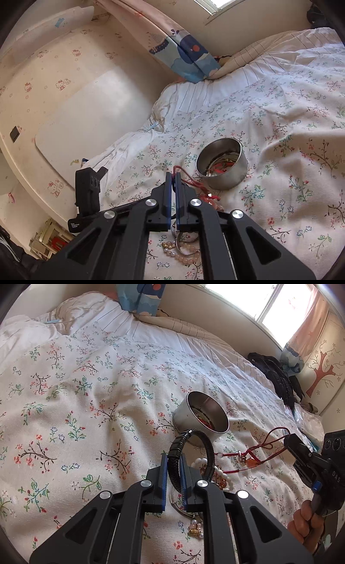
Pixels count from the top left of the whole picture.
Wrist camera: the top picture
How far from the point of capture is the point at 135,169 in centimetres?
51.1

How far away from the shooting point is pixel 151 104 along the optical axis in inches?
42.88

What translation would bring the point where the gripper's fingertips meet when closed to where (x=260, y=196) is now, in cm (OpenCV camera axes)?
(12.9, 4.1, 2.6)

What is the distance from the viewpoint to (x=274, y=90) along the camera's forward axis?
0.29 metres

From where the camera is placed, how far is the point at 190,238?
0.18m

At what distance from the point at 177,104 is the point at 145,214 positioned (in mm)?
773

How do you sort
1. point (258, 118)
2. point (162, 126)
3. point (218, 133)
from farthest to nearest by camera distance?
point (162, 126) > point (218, 133) > point (258, 118)

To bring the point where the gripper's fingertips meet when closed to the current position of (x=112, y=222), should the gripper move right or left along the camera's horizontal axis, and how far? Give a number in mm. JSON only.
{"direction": "left", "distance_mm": 35}

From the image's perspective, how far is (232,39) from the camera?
0.69 m

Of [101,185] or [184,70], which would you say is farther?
[184,70]

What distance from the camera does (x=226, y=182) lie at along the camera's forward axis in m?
0.22

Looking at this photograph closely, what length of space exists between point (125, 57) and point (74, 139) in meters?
0.89

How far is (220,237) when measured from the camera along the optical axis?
5.0 centimetres

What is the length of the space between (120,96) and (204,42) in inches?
32.08

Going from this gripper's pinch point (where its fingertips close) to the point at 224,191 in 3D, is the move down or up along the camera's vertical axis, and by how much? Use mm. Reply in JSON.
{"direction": "down", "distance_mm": 53}

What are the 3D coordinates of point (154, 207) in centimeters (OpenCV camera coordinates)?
(-1.2, 3.9, 7.5)

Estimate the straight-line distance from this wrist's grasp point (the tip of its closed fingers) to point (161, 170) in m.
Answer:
0.32

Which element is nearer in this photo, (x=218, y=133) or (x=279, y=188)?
(x=279, y=188)

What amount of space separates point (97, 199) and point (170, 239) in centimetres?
15.4

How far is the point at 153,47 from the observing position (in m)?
0.86

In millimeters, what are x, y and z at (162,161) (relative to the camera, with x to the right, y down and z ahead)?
(-38, 59, 460)

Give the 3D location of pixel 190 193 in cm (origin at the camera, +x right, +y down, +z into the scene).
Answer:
(1.3, 3.6, 9.4)

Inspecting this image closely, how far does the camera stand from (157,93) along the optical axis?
1.15 meters

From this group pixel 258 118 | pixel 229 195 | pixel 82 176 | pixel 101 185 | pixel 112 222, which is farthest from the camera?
pixel 101 185

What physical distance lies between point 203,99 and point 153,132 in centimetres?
33.8

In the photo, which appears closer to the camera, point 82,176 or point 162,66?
point 82,176

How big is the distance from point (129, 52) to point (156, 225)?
144.3cm
